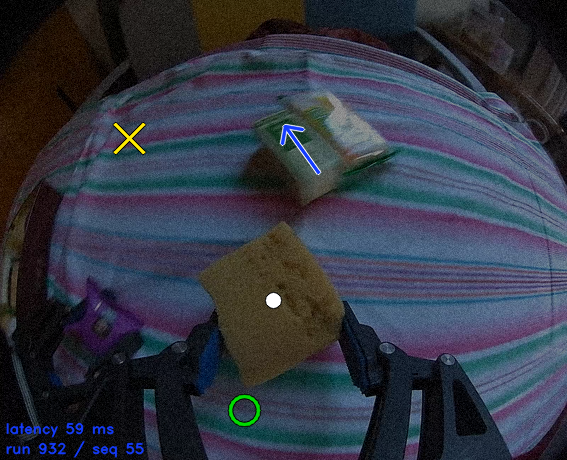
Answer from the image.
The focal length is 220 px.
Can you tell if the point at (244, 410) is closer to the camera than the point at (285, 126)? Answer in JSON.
{"estimate": true}
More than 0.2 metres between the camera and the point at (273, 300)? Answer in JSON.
{"estimate": false}
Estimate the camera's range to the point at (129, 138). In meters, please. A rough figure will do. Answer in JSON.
{"estimate_m": 0.20}
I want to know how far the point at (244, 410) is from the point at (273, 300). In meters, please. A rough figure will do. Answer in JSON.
{"estimate_m": 0.08}
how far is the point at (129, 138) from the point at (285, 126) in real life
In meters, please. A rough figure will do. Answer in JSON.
{"estimate_m": 0.21}
